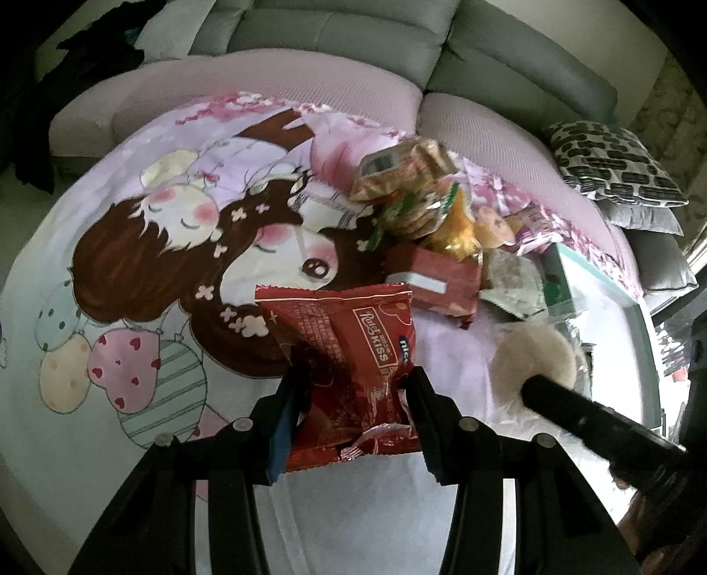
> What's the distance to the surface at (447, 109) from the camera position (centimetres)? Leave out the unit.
53.2
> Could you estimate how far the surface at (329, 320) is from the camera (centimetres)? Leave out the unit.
10.0
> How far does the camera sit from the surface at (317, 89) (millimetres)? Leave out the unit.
410
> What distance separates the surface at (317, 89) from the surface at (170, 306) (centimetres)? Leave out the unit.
50.0
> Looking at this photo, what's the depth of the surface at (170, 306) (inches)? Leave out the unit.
6.1
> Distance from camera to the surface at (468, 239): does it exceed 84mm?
Yes
